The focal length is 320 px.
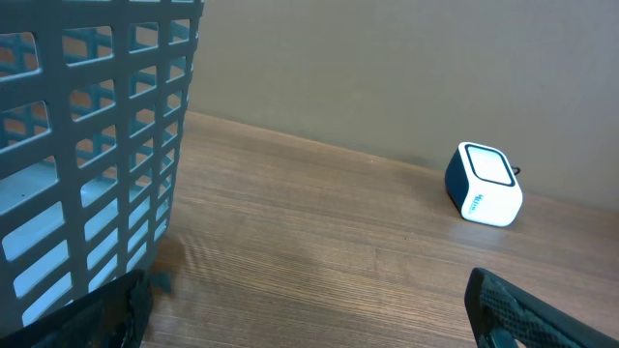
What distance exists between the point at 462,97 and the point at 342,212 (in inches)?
13.41

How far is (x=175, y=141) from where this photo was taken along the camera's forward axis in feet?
0.753

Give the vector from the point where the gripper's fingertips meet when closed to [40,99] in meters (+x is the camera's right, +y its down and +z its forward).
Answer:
(-0.091, -0.059, 0.010)

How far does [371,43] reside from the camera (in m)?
0.553

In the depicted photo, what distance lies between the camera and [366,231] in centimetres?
41.7

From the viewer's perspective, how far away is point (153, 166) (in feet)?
0.685

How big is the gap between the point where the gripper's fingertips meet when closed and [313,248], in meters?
0.275

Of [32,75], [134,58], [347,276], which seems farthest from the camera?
[347,276]

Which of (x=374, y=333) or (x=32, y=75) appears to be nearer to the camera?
(x=32, y=75)

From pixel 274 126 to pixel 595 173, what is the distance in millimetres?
659

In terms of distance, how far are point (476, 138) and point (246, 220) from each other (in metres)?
0.488

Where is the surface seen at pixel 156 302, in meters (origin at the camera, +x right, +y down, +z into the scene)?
(-0.132, 0.109, 0.266)

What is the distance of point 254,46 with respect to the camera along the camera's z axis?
57.4 cm

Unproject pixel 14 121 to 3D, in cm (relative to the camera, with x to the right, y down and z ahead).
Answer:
(-29.4, -5.3, 31.0)

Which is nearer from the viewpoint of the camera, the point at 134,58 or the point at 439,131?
the point at 134,58

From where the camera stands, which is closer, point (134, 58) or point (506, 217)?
point (134, 58)

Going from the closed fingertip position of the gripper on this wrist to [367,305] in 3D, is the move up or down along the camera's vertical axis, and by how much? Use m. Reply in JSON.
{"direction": "down", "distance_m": 0.098}

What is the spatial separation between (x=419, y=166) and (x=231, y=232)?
0.427 metres

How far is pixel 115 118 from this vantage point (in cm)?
15.0

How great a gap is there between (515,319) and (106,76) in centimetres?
16.7

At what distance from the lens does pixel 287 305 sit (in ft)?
0.959

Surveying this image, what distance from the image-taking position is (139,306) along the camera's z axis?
89 mm

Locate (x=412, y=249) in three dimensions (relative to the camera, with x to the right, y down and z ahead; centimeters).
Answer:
(13.2, 9.7, 40.3)

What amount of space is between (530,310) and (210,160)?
18.35 inches

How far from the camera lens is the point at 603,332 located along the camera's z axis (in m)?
0.350

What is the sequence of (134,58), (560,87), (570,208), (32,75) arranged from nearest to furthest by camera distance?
(32,75), (134,58), (560,87), (570,208)

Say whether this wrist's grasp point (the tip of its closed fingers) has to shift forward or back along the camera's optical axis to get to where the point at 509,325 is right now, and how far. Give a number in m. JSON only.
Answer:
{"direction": "back", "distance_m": 0.020}
